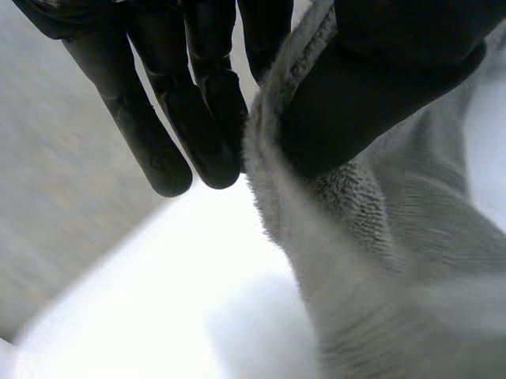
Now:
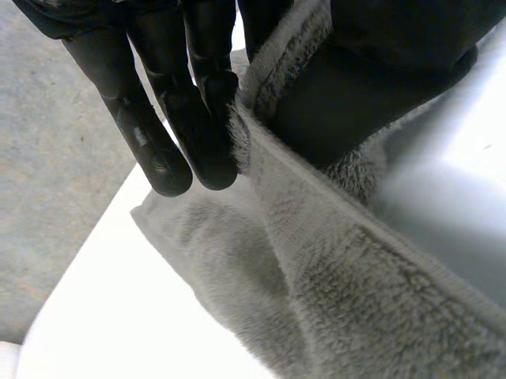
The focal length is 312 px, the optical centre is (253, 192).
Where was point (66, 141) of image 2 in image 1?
[108, 181]
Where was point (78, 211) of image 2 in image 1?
[99, 239]
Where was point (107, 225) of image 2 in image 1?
[120, 260]
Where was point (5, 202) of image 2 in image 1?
[44, 219]
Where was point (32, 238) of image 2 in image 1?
[54, 253]
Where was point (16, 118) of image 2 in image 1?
[77, 155]
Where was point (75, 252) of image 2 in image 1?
[84, 273]
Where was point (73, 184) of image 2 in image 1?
[102, 216]
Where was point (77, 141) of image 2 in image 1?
[117, 183]
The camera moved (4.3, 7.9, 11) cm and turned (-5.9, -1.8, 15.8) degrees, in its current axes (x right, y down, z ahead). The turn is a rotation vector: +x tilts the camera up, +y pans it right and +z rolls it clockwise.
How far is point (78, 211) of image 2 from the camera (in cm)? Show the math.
Same point in image 1: (99, 239)
Lens distortion: small
Without the rotation = (99, 239) rotated by (5.9, 1.8, -15.8) degrees = (127, 244)
Disparity in x = 127 - 78 = 49 px
Pixels from centre = 127 - 253 = -126 px
Depth = (focal length * move right - pixels from centre * move ahead) / disparity = (312 * 4.3 - (-126) * 11) / 49 = (1341.6 - (-1386)) / 49 = 2727.6 / 49 = 55.7 cm
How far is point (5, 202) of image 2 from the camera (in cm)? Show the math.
Same point in image 1: (44, 219)
Lens distortion: small
Without the rotation = (44, 219) rotated by (5.9, 1.8, -15.8) degrees = (71, 240)
Disparity in x = 71 - 5 = 66 px
Pixels from centre = 71 - 253 = -182 px
Depth = (focal length * move right - pixels from centre * move ahead) / disparity = (312 * 4.3 - (-182) * 11) / 66 = (1341.6 - (-2002)) / 66 = 3343.6 / 66 = 50.7 cm
